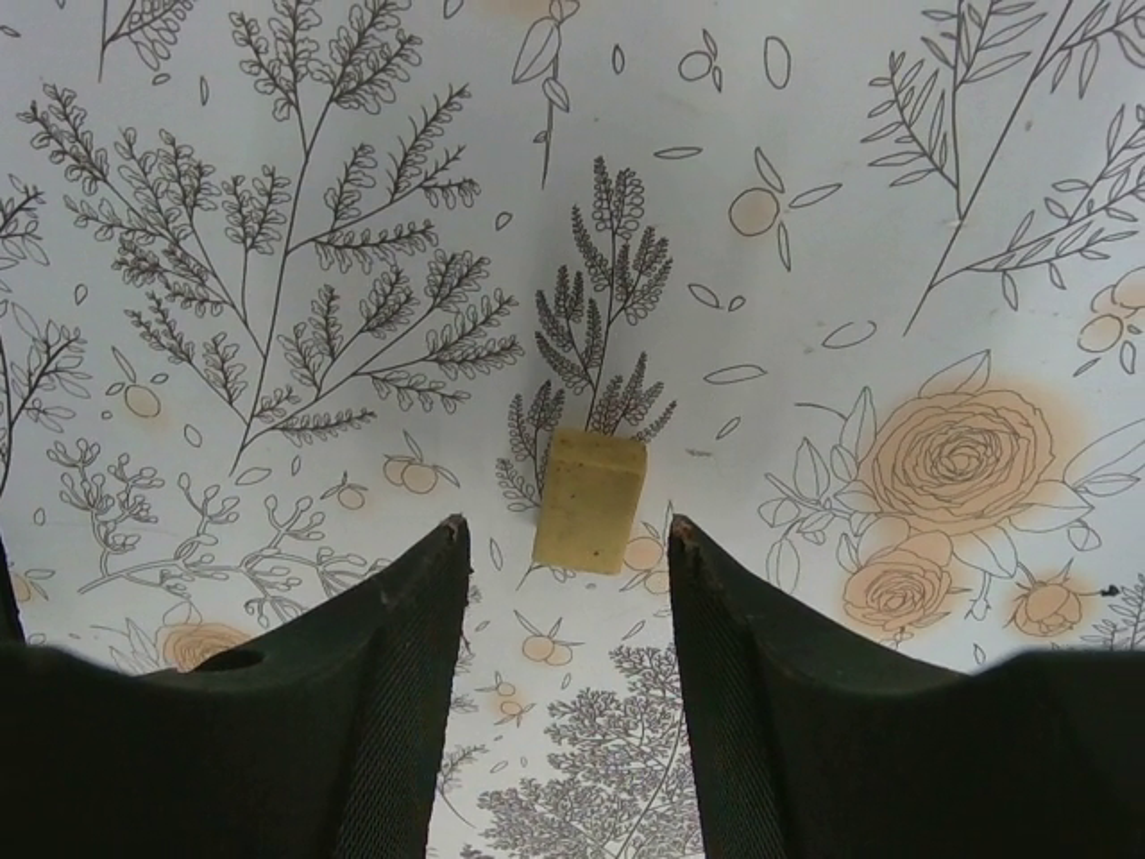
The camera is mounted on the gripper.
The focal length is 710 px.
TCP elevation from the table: 2.4 cm
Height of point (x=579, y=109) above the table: 0.0 cm
